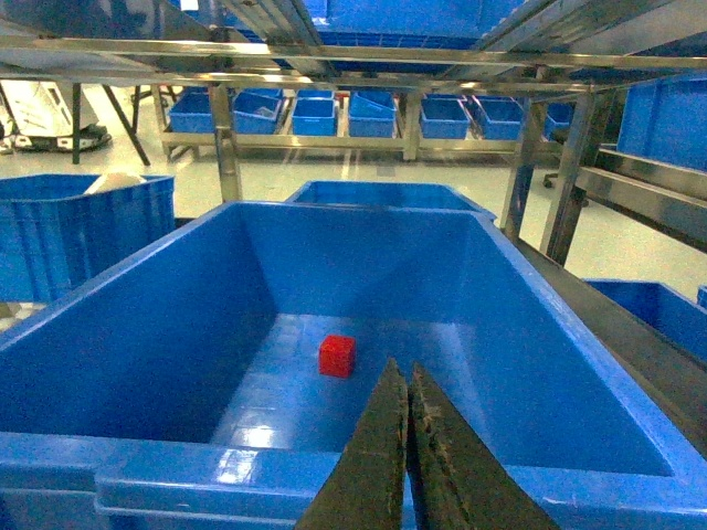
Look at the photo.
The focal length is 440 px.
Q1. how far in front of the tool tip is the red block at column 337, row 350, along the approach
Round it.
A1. 0.32 m.

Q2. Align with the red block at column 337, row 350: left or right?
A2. Left.

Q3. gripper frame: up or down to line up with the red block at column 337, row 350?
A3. Down.

